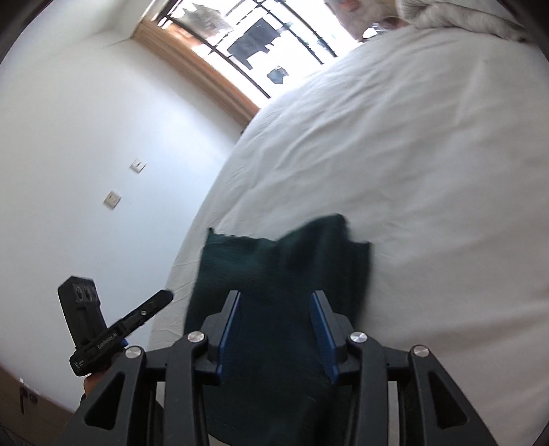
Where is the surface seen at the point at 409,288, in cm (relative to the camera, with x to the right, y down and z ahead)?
(12.3, 5.7, 16.6)

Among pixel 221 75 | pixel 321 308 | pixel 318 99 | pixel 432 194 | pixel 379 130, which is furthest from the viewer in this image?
pixel 221 75

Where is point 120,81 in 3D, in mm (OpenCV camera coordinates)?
(-1374, -1317, 1300)

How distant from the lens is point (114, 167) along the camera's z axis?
1.19 meters

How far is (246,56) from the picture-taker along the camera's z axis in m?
2.10

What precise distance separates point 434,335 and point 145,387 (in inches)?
7.59

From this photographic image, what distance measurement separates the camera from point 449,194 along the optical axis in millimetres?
184

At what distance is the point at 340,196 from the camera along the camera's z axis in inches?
12.10

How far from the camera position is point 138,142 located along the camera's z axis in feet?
4.52

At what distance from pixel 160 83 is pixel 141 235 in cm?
160.0

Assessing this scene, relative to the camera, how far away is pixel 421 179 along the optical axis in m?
0.22

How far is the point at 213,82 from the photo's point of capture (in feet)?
6.74

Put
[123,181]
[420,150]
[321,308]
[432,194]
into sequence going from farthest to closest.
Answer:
[123,181], [420,150], [432,194], [321,308]

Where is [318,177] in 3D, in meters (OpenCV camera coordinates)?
(0.077, -0.081, 0.376)

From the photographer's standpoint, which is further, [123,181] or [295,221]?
[123,181]

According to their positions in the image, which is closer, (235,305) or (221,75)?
(235,305)

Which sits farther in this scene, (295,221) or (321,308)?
(295,221)

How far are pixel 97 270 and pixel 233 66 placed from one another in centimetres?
252.3

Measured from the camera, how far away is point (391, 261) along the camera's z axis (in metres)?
0.20

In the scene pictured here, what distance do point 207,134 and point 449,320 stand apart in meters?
2.25

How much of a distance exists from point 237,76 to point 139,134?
1475 millimetres

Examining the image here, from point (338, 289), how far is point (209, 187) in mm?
1782

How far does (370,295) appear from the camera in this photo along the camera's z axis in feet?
0.62
